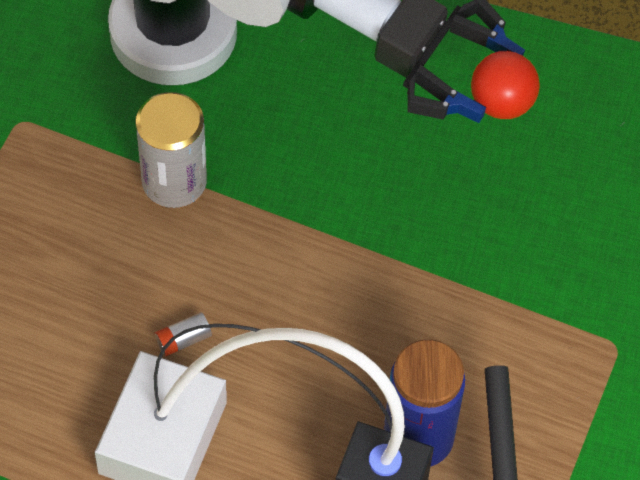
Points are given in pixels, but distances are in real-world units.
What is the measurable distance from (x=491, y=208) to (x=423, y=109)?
190 mm

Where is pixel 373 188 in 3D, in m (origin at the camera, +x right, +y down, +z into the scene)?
(0.055, -0.053, 2.202)

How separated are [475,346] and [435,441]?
0.153 meters

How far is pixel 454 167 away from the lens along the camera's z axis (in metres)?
2.216

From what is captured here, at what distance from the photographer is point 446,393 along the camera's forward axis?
1.925 meters

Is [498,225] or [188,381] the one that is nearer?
[188,381]

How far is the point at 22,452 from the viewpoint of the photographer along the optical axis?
80.81 inches

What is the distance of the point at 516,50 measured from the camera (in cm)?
206.9

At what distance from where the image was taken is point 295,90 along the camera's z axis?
225.6cm

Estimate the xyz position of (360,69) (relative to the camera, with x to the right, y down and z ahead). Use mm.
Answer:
(43, -180, 2271)

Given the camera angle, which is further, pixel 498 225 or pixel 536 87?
pixel 498 225

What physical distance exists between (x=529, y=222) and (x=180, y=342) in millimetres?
380

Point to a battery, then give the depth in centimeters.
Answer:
[185,339], 209.0 centimeters

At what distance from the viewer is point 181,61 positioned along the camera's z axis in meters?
2.229

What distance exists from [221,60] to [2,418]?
0.452m

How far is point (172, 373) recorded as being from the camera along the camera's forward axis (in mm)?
2034

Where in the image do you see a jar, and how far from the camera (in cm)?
[429, 394], 192.4 cm

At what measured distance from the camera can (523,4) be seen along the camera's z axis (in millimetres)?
3091
